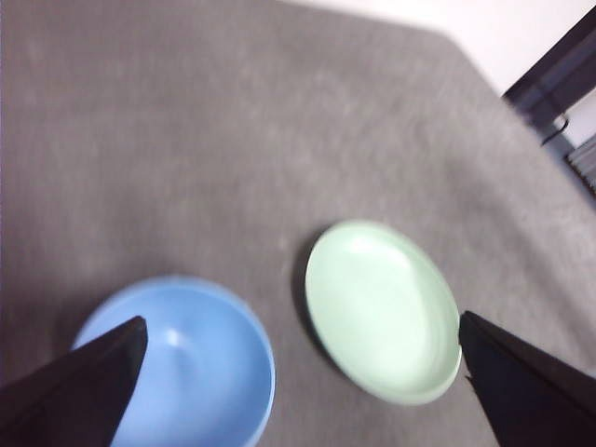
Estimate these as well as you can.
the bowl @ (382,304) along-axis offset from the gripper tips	30.4 cm
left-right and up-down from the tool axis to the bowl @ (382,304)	Right: 8.5 cm / down: 17.8 cm
